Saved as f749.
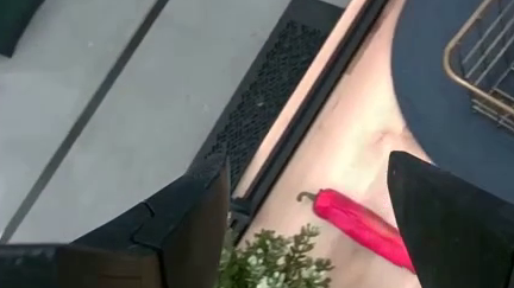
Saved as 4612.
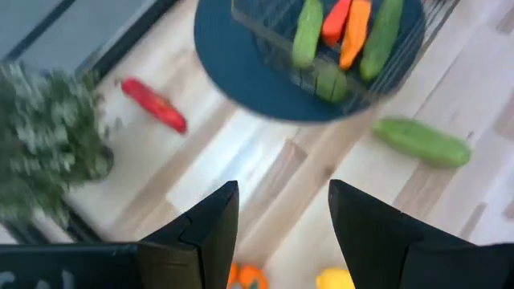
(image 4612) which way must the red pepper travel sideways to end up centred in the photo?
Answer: Right
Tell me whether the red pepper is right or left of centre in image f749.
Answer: Right
